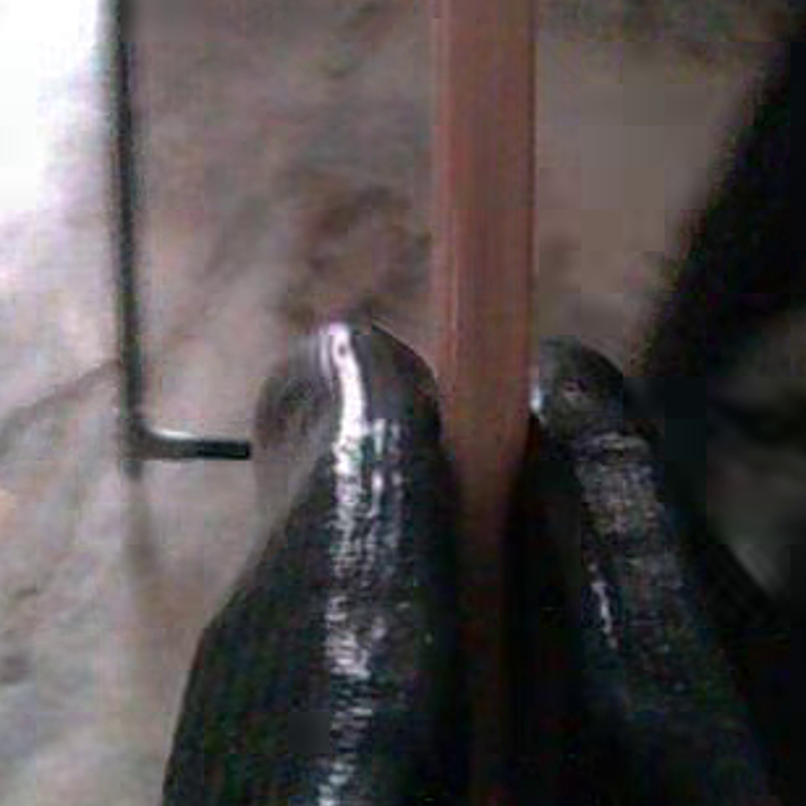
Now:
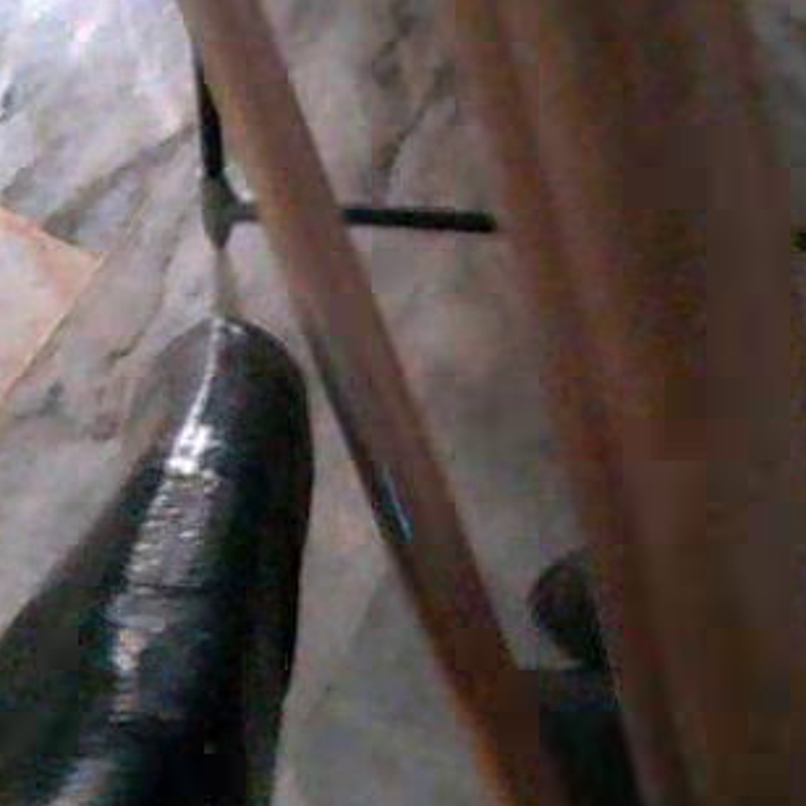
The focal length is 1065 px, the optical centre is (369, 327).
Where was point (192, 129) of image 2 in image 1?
[111, 366]
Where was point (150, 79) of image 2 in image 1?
[72, 317]
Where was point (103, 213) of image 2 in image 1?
[20, 448]
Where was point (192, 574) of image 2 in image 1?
on the gripper
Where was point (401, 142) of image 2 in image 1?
hidden
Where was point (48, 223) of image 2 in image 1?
out of view
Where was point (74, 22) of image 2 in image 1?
out of view
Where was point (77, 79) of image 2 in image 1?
out of view
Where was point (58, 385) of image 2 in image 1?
out of view
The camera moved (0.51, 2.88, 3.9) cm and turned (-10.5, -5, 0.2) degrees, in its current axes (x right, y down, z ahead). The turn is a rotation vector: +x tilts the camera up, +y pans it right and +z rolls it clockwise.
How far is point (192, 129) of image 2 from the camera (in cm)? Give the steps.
Same point in image 1: (111, 366)
Lens distortion: small
With the camera's turn undone = (111, 366) rotated by (10.5, 5, -0.2) degrees = (206, 171)
Parallax in y = 171 − 129 = 42 px
Pixels from centre = 171 − 327 = -156 px
Depth = (focal length × move down − pixels from centre × move ahead) / parallax = (1065 × 2.88 − (-156) × 3.9) / 42 = (3067.2 − (-608.4)) / 42 = 3675.6 / 42 = 87.5 cm
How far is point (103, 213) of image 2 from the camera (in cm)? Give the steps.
Same point in image 1: (20, 448)
Lens distortion: small
With the camera's turn undone = (20, 448) rotated by (10.5, 5, -0.2) degrees = (122, 253)
Parallax in y = 253 − 213 = 40 px
Pixels from centre = 253 − 327 = -74 px
Depth = (focal length × move down − pixels from centre × move ahead) / parallax = (1065 × 2.88 − (-74) × 3.9) / 40 = (3067.2 − (-288.6)) / 40 = 3355.8 / 40 = 83.9 cm
